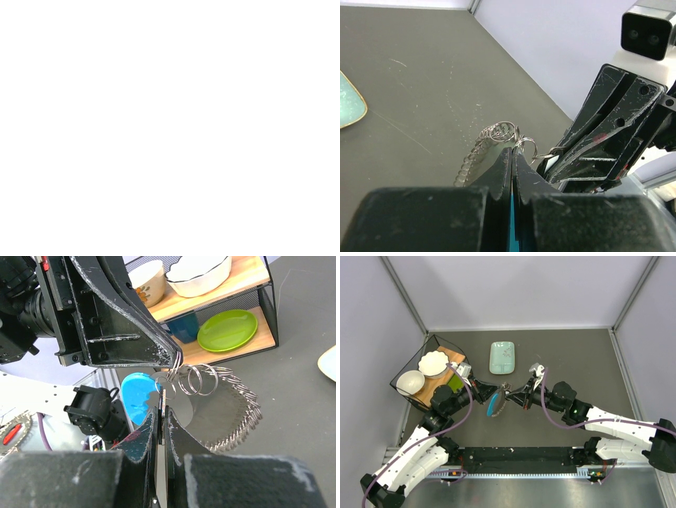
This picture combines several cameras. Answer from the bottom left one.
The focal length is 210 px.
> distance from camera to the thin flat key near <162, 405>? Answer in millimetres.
Approximately 142 mm.
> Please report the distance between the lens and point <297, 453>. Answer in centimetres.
Depth: 32.5 cm.
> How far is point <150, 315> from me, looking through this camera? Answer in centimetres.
Depth: 16.3 cm.
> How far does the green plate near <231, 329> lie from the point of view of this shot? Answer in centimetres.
Around 52.3 cm.
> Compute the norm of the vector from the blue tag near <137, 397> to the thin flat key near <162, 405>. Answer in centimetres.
Roughly 4.2 cm.
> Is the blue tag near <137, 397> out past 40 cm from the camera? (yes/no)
No
